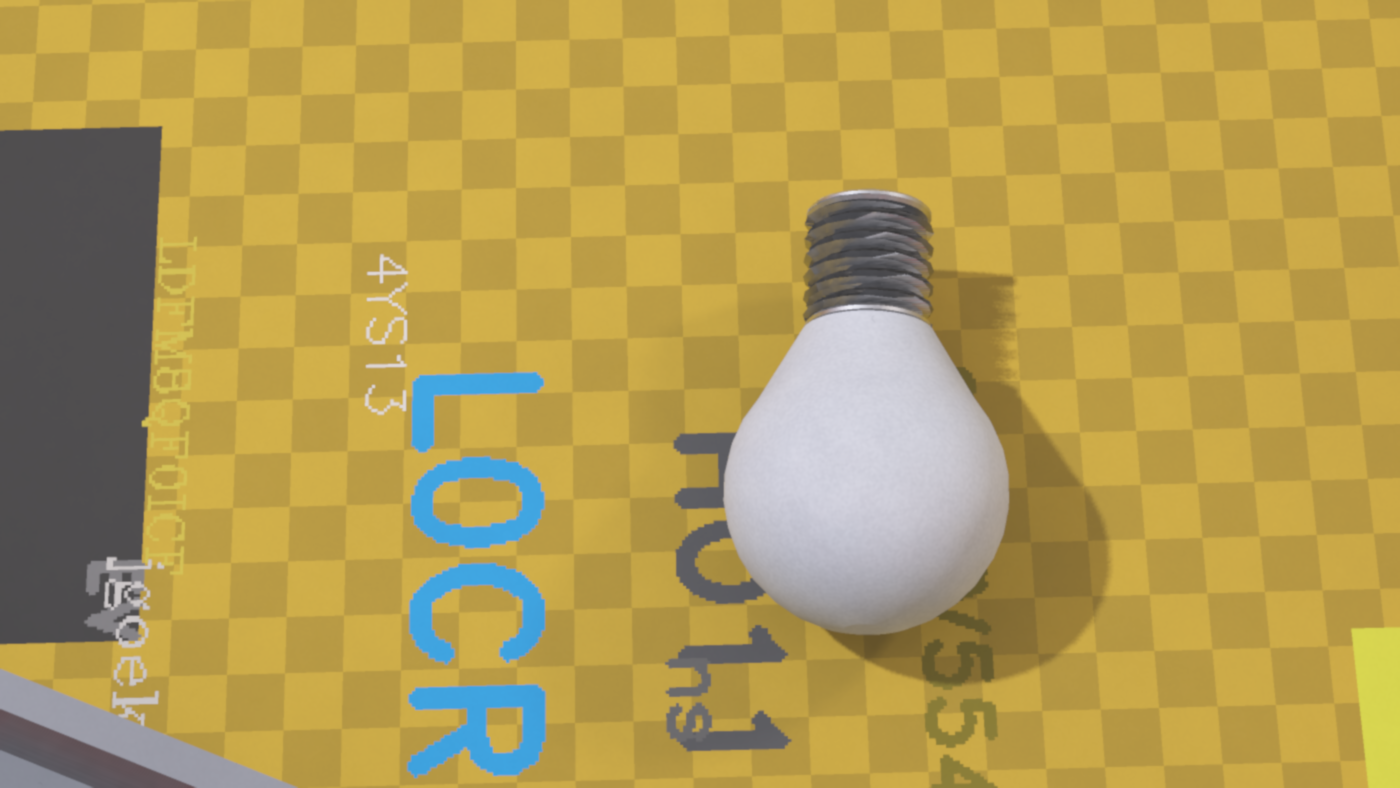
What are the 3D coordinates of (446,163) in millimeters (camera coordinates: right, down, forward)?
(-54, -49, 563)

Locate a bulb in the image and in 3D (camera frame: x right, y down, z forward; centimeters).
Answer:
(867, 438), at (3.1, 0.8, 48.5)

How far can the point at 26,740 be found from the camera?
1.581 feet

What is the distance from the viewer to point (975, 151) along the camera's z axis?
563mm

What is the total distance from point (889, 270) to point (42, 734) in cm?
18.0

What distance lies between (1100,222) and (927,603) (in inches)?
4.19

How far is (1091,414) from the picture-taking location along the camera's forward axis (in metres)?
0.543

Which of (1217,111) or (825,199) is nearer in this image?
(825,199)

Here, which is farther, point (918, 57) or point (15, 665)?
point (918, 57)

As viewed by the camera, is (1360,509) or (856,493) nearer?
(856,493)

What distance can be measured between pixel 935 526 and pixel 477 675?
102 mm

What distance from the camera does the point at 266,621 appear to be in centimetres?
53.1

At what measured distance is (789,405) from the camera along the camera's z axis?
494mm

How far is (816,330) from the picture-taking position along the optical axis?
0.509 meters

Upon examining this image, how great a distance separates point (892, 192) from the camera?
1.697 feet

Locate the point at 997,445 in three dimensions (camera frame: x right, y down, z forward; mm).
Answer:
(56, 10, 501)

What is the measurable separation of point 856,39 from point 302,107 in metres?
0.120

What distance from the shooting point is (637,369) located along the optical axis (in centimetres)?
54.7
